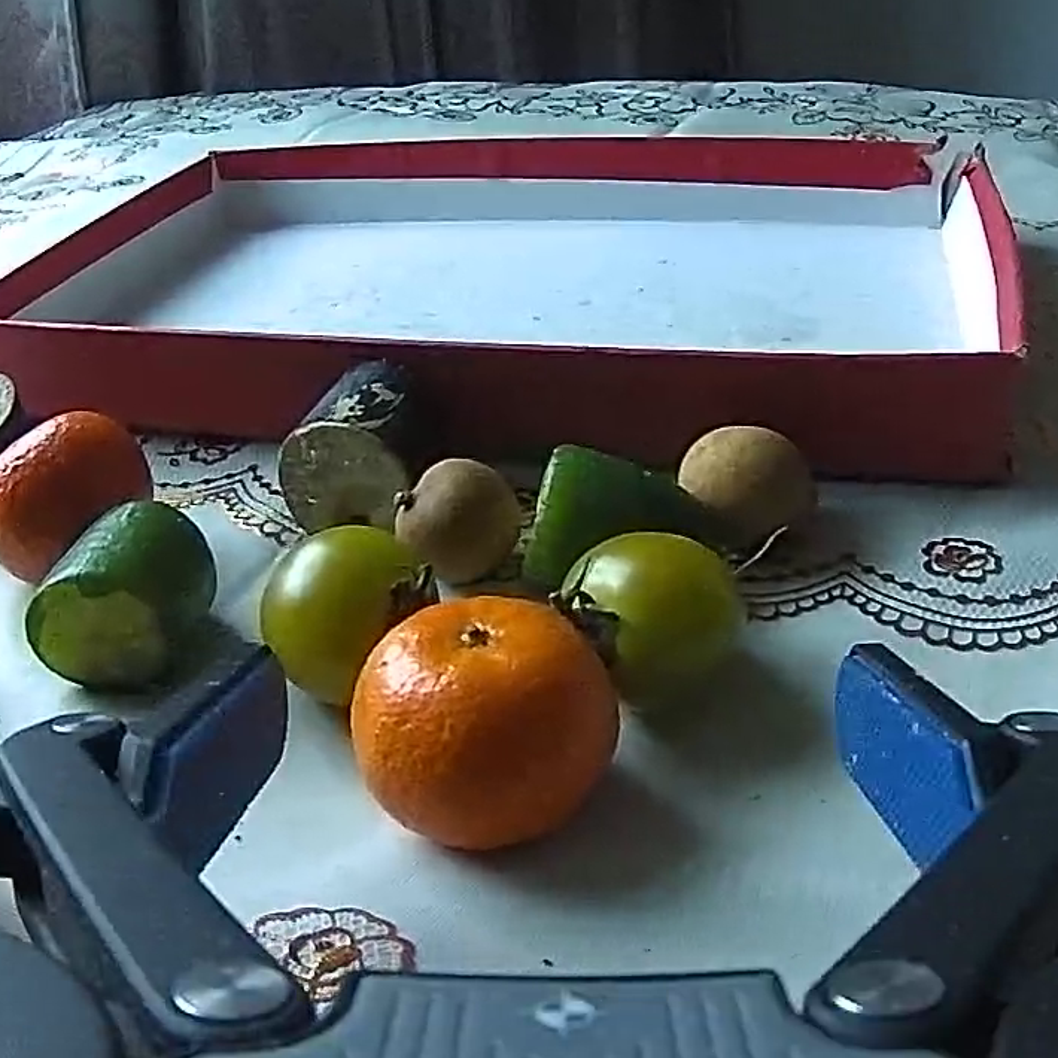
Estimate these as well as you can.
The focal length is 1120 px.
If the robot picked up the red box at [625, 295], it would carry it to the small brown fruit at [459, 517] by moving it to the left in the frame.
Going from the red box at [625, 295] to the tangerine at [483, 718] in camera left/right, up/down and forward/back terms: 34 mm to the left, 82 mm down and 214 mm back.
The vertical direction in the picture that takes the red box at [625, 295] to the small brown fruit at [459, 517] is down.
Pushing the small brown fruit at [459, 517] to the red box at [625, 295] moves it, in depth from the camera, farther
